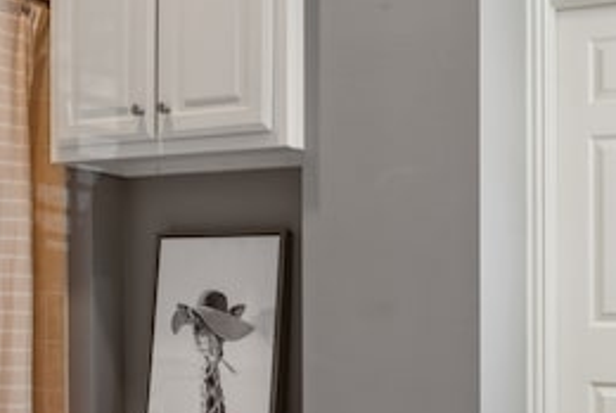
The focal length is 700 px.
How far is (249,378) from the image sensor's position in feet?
6.64

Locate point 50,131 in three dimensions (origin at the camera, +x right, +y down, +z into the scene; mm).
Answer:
(-708, -200, 2194)

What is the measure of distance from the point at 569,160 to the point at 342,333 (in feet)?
3.03

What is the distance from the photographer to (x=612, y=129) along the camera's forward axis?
2.03 metres

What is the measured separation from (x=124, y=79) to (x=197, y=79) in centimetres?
23

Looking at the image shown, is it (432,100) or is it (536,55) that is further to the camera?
(536,55)

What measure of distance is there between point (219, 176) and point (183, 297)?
1.24ft

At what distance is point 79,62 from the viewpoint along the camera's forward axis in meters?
2.10

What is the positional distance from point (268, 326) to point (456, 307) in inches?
25.3

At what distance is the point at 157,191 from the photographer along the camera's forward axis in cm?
234

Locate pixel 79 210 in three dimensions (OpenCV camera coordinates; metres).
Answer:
(-0.67, 0.02, 2.31)

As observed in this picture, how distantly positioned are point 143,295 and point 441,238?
1.11m

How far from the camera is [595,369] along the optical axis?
2.00 meters

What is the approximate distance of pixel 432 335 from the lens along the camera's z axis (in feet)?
5.29

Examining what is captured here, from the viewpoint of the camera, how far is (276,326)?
2.02 meters

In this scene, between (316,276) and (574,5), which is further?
(574,5)

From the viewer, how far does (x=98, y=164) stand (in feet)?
7.15

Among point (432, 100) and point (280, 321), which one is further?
point (280, 321)

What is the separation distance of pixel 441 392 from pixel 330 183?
0.58 meters

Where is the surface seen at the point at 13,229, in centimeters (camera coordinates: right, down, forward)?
(-83, 8, 223)

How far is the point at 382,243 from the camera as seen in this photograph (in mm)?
1693
